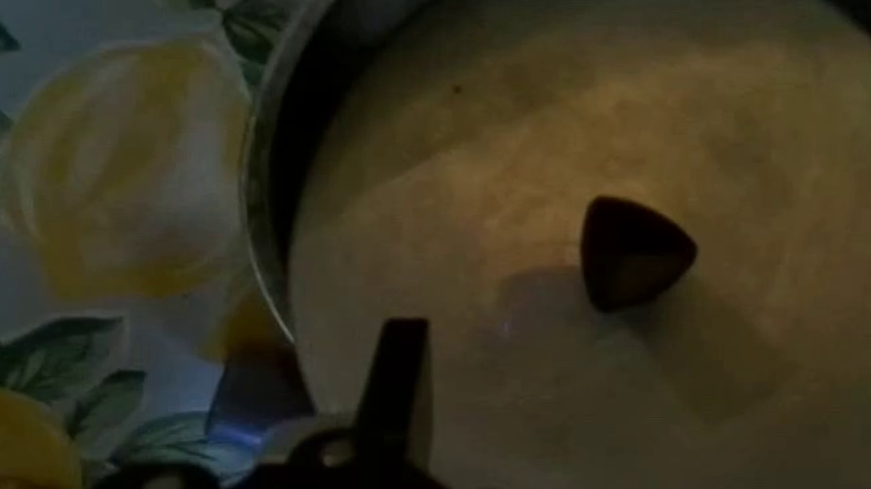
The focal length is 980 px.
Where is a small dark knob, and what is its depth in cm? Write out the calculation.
Location: (636, 246)
Edges: (581, 254), (696, 254)
Size in pixels = 696 − 581 = 115 px
Actual size ≈ 2.1 cm
Distance from the camera = focal length × actual size ÷ size in pixels = 980 × 2.1 ÷ 115 = 17.9 cm
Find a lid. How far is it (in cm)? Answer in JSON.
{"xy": [702, 424], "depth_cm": 21.0}
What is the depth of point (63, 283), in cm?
28.8
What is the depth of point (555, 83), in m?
0.221
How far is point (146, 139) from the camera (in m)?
0.267
